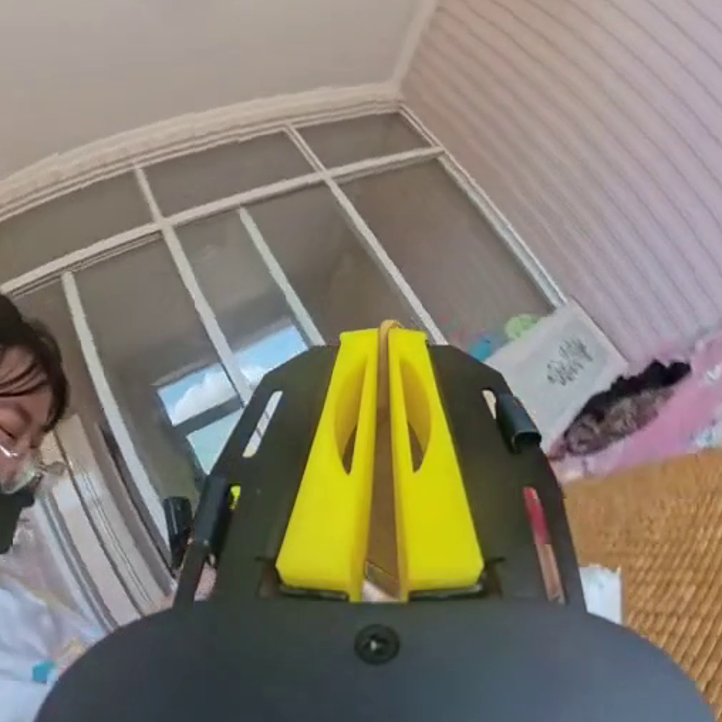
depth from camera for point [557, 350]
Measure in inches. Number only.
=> 84.9
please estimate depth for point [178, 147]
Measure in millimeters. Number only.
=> 2062
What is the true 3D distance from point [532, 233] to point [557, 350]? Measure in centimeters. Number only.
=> 82.2
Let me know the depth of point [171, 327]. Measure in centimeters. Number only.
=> 180.8
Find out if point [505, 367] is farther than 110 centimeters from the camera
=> yes
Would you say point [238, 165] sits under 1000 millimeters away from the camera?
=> no
